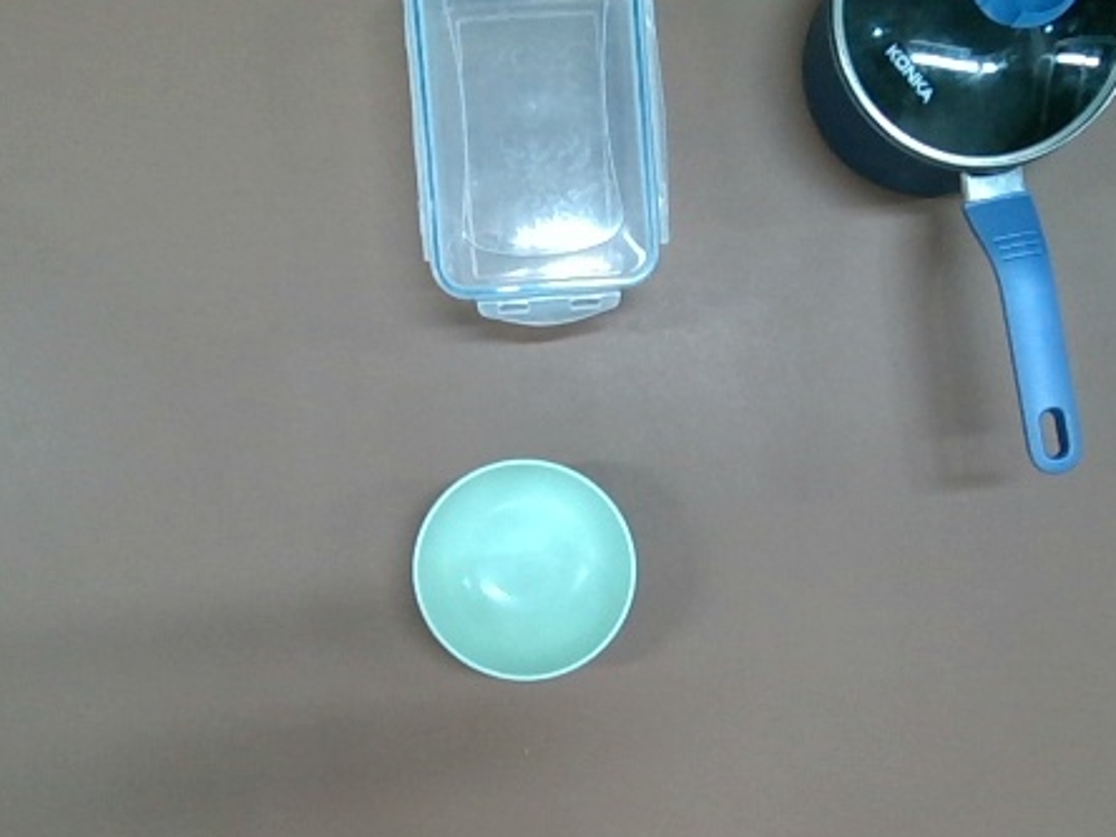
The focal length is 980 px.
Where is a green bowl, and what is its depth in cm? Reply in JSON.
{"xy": [524, 546], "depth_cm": 63.2}
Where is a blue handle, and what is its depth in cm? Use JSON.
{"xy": [1006, 219], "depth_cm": 55.5}
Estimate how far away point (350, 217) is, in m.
0.614
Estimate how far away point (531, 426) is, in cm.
63.1
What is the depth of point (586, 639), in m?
0.613
